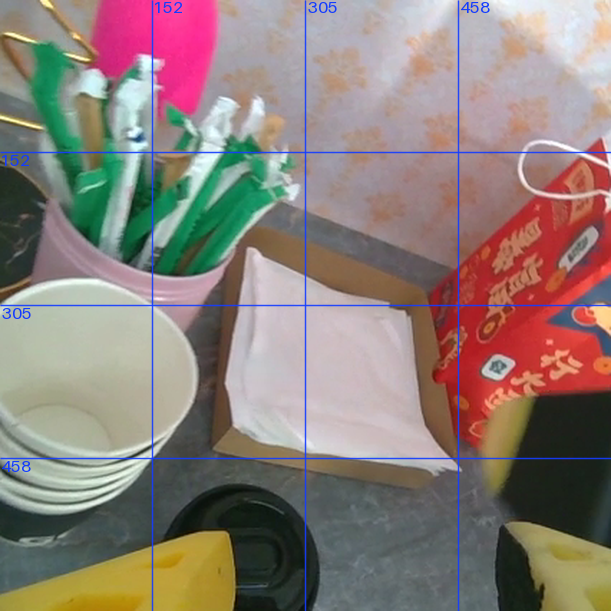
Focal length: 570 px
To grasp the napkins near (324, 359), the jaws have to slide left.
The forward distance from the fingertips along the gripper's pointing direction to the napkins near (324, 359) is 16 in.
